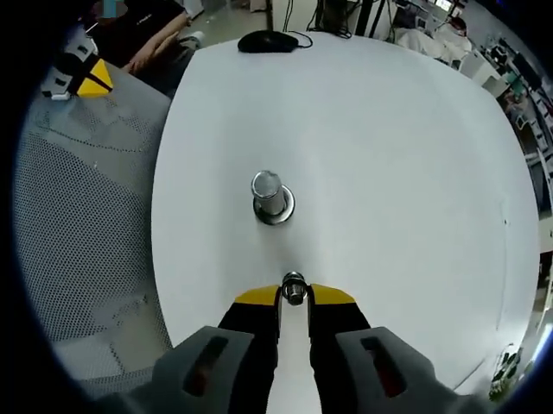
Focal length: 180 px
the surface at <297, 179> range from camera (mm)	179
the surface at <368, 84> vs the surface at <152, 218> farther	surface at <368, 84>
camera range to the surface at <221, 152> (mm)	188
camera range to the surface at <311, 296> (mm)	92
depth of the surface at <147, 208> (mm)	195
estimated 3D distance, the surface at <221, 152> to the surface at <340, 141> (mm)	134
